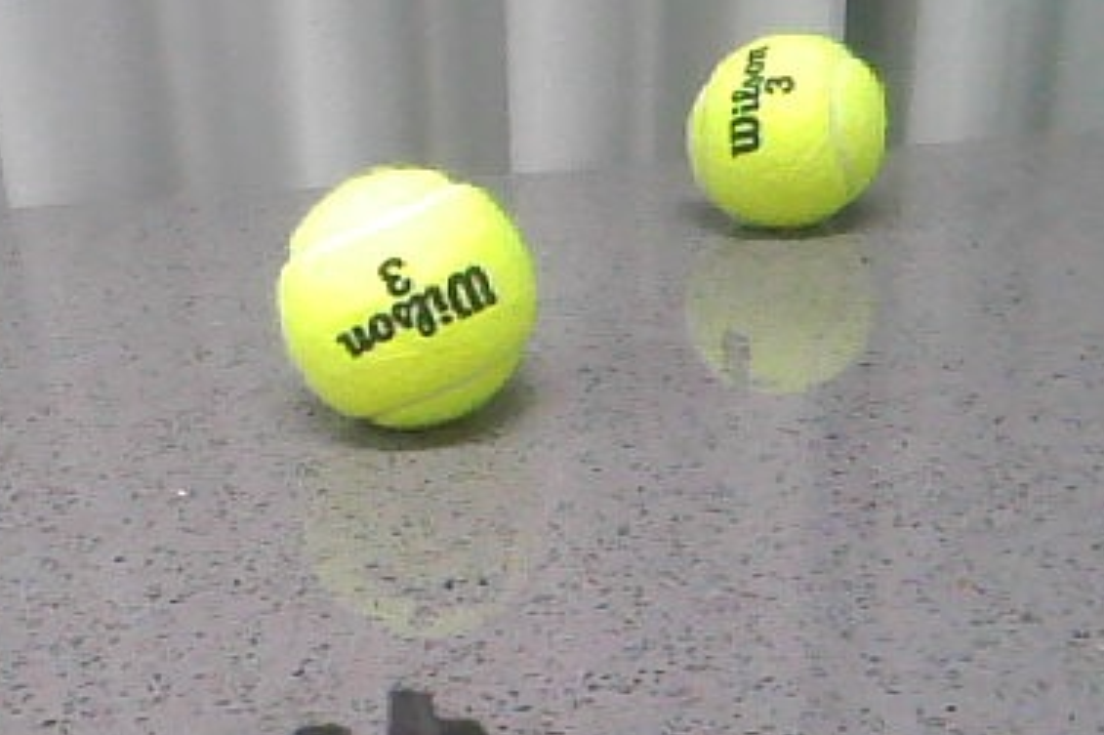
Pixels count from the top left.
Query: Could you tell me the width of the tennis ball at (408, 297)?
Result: 6.6 centimetres.
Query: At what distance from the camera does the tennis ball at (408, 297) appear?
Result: 34.5 centimetres.
